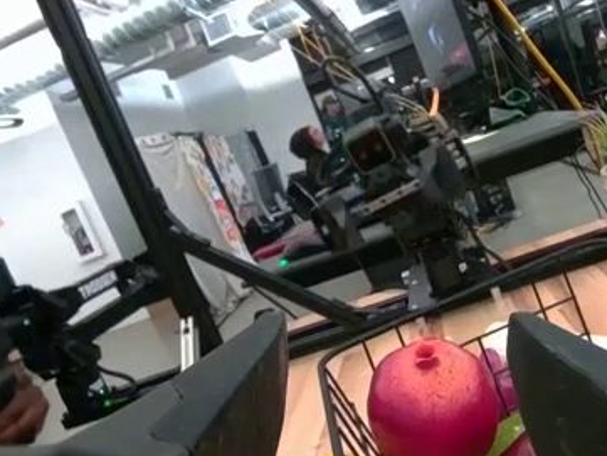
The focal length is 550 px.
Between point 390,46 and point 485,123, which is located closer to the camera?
point 485,123

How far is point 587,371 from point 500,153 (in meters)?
1.034

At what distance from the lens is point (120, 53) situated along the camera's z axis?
564.0cm

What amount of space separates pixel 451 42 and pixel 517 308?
2.253ft

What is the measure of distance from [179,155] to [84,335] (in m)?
5.090

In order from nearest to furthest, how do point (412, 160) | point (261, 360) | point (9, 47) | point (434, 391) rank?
1. point (261, 360)
2. point (434, 391)
3. point (412, 160)
4. point (9, 47)

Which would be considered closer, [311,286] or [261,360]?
[261,360]

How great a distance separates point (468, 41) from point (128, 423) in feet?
3.560

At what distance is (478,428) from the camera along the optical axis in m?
0.302

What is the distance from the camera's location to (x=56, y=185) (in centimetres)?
566.3

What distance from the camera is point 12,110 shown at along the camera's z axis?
5610 mm

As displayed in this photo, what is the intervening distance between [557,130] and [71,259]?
17.824 ft

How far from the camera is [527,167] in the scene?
3.393 ft

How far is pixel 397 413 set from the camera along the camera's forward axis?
0.311 m

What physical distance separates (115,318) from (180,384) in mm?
980

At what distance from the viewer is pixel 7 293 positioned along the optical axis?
2.698 feet

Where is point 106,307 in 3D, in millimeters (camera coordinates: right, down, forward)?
(-340, 139, 984)

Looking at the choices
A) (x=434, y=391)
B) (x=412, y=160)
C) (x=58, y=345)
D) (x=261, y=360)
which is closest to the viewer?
(x=261, y=360)

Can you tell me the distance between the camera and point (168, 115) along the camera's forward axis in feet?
19.284

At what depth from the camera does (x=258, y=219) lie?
602.4 cm

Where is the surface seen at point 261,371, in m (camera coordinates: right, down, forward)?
(-0.006, 0.022, 0.083)

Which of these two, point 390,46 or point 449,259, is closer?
point 449,259

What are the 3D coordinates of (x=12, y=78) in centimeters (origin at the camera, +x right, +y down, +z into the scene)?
(-263.2, -136.3, 523.8)
